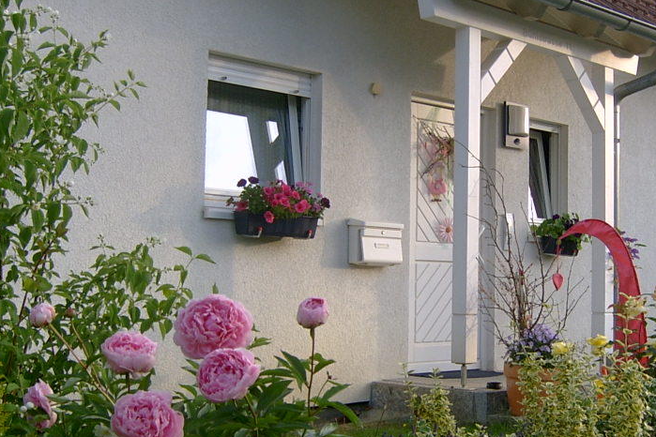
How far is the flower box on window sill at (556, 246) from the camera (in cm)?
881.2
